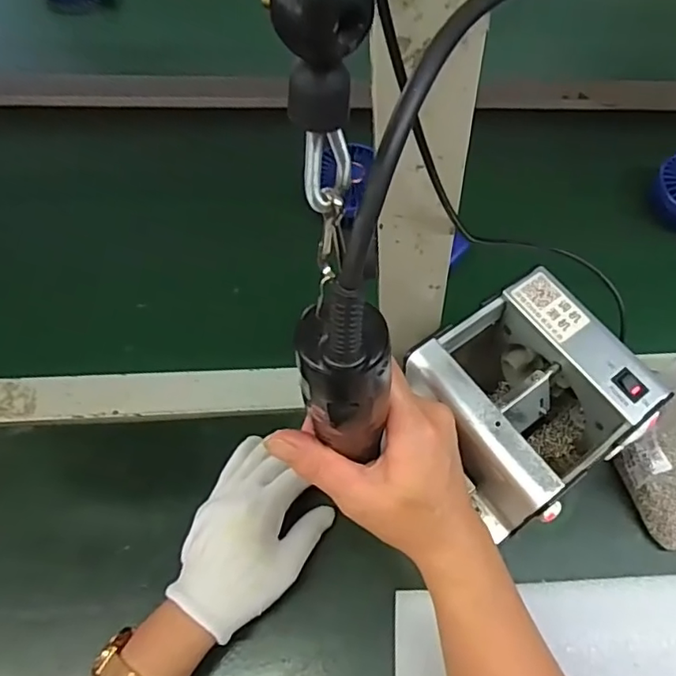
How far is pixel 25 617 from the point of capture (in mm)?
433

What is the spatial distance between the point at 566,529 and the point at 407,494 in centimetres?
22.1

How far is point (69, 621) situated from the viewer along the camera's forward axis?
434 millimetres

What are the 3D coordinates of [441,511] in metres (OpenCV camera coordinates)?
(0.057, 0.092, 0.291)

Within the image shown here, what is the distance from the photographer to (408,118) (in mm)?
158

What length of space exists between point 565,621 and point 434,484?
0.678ft

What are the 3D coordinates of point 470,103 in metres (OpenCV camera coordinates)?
(0.054, -0.093, 0.220)

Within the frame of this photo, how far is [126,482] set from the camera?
471mm

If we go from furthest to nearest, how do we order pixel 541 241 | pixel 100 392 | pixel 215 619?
1. pixel 541 241
2. pixel 100 392
3. pixel 215 619

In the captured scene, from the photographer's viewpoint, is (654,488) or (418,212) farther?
(654,488)

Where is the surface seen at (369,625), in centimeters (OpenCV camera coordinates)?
(2.7, 21.0, 40.9)

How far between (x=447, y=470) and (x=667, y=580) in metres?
0.251

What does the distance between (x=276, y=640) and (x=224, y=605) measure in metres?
0.062

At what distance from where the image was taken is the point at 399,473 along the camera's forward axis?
0.286 metres

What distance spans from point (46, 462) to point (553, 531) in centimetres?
40.2

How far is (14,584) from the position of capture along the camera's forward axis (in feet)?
1.452

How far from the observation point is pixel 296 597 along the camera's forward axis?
43.0cm

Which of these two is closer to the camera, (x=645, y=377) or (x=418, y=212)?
(x=418, y=212)

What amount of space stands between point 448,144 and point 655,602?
373mm

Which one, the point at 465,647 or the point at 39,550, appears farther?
the point at 39,550

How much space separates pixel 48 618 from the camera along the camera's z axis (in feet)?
1.423

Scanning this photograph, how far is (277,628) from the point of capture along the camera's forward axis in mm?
423

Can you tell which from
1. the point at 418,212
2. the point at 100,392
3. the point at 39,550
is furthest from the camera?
the point at 100,392
